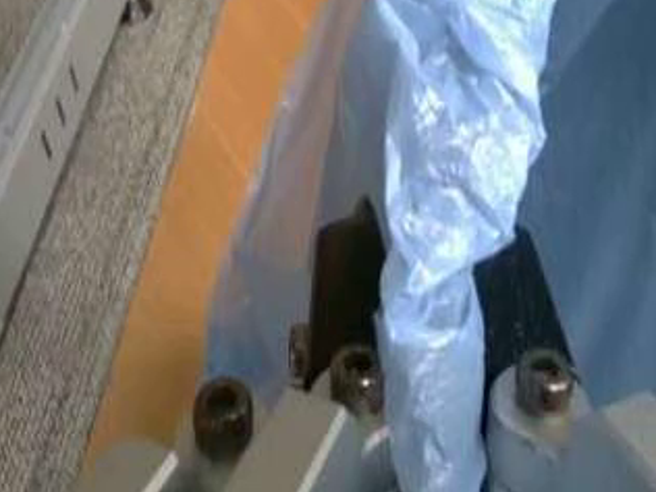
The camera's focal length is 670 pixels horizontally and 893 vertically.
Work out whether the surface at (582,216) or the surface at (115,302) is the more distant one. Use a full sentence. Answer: For the surface at (582,216) versus the surface at (115,302), the deeper object is the surface at (115,302).
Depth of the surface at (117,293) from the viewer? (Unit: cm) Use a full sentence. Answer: The distance from the camera to the surface at (117,293) is 56.3 cm.
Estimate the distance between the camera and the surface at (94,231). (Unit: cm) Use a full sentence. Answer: Seen from the camera, the surface at (94,231) lies at a depth of 58.9 cm.
